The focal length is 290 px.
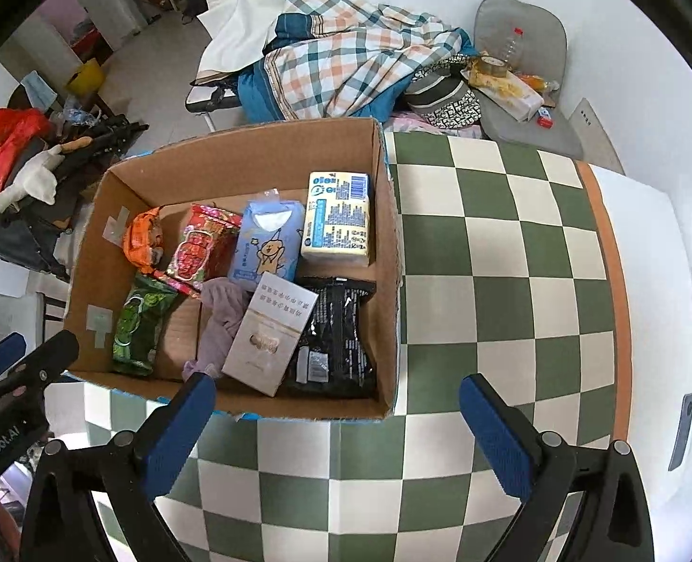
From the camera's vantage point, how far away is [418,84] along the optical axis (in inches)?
28.40

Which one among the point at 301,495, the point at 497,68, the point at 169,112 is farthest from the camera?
the point at 169,112

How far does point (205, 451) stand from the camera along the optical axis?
0.281 metres

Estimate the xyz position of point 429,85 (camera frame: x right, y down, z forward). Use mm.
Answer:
(256, -595, 722)

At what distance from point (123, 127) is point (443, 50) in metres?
1.777

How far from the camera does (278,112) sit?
852 mm

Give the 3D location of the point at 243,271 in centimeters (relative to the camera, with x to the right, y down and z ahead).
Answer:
(-10.7, -1.1, 29.7)

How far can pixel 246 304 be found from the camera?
292mm

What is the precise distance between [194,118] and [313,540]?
1964 millimetres

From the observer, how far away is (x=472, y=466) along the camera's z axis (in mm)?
263

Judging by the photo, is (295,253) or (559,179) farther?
(559,179)

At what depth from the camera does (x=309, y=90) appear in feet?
2.461

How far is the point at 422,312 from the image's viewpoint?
31.5cm

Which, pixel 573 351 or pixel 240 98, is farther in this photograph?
pixel 240 98

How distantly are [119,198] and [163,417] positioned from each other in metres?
0.365

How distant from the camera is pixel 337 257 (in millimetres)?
293

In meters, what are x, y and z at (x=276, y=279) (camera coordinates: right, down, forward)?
(-0.064, -0.001, 0.269)

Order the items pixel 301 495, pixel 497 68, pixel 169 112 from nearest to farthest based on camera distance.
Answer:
pixel 301 495
pixel 497 68
pixel 169 112

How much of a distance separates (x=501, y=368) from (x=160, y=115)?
2.219m

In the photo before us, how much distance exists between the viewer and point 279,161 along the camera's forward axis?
303 mm

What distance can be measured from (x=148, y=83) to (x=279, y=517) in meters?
2.877

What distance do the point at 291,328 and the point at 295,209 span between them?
0.410 feet

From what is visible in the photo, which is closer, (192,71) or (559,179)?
(559,179)
